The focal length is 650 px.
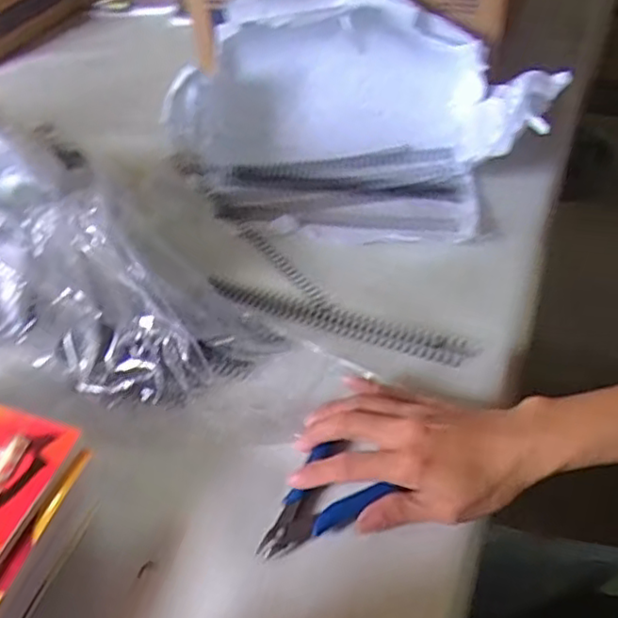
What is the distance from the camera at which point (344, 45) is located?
1.993 feet

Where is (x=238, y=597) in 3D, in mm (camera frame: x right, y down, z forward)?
(-41, 169, 377)

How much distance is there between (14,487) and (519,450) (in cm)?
29.5

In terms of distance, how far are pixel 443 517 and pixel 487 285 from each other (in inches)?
8.64

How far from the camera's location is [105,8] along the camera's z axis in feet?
3.07

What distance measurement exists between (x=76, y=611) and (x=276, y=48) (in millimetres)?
496

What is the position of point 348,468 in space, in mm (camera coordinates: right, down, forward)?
(23, 96, 389)

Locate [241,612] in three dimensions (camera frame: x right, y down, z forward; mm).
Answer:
(-39, 175, 370)

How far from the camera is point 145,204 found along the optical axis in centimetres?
60.8

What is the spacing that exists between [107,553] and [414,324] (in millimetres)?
269

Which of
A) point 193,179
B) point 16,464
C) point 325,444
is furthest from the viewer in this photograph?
point 193,179

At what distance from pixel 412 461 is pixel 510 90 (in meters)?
0.37

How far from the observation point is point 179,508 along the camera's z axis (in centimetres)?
42.0

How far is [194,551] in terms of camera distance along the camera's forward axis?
0.40 metres

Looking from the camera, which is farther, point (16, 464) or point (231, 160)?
point (231, 160)

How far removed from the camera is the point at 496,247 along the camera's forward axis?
0.55m

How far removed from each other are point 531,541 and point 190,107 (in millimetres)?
507

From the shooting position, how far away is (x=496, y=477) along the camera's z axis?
385 millimetres

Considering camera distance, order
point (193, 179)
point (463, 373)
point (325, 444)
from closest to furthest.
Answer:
point (325, 444), point (463, 373), point (193, 179)

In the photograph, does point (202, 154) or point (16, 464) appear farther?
point (202, 154)

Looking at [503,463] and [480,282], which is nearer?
[503,463]

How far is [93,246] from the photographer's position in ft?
1.07

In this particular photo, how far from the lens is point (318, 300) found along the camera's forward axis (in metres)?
0.53
